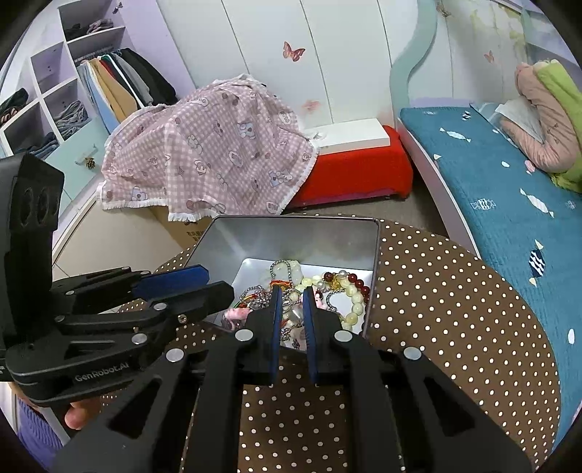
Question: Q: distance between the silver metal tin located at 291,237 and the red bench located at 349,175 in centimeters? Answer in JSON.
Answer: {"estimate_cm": 99.0}

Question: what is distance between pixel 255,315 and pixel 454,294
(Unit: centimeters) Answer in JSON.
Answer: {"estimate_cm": 16.3}

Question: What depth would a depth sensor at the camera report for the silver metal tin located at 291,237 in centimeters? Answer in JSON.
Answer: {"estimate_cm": 18.6}

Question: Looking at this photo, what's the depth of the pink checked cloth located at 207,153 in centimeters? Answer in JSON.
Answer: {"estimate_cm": 69.8}

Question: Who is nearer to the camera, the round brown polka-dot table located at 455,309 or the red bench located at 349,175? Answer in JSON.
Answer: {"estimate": "round brown polka-dot table"}

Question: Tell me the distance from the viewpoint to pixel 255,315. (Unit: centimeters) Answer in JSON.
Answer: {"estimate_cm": 9.6}

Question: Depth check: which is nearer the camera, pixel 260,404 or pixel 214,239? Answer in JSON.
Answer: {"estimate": "pixel 260,404"}

